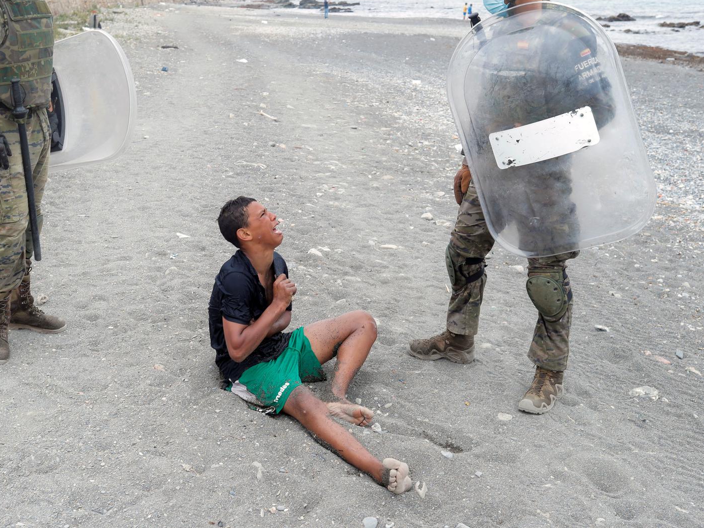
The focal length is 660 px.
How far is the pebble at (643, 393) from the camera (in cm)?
349.2
